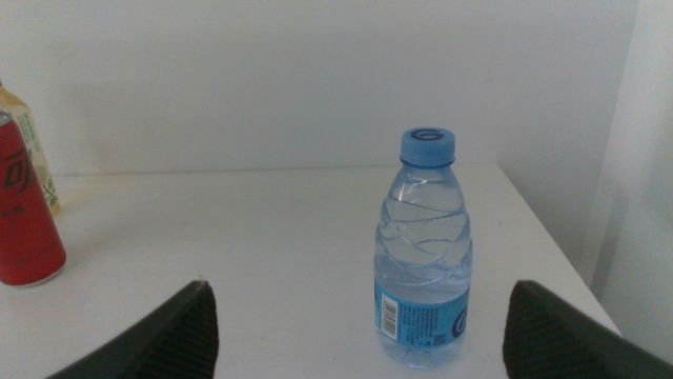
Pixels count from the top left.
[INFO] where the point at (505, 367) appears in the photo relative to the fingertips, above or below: below
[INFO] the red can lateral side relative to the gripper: left
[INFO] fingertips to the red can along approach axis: 277 mm
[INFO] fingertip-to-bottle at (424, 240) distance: 166 mm
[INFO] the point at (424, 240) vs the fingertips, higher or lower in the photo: higher
